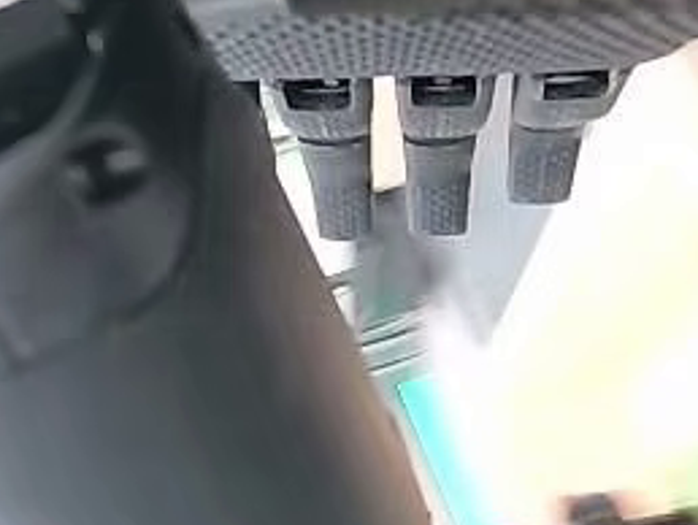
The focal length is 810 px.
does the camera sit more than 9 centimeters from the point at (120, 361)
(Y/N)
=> N
